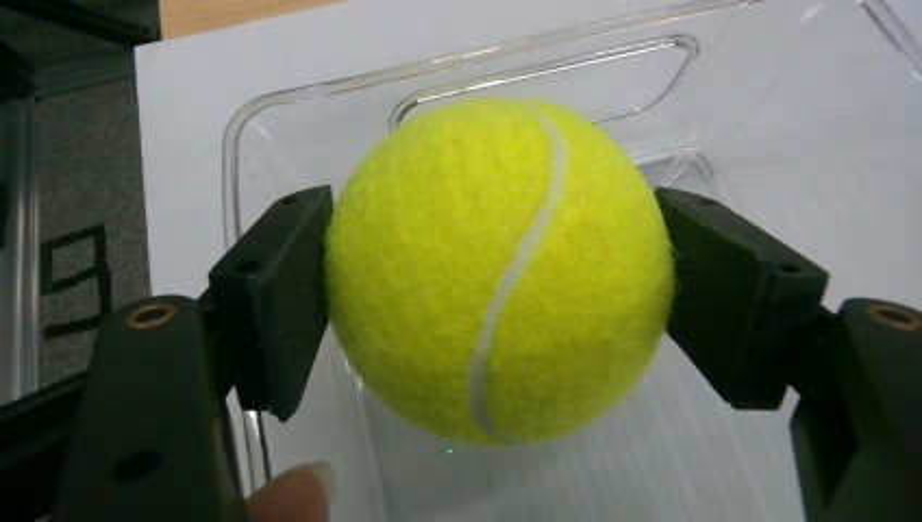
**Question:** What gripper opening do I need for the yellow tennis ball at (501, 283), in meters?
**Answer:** Approximately 0.068 meters.

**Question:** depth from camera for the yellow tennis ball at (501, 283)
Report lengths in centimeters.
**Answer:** Approximately 7.6 centimeters.

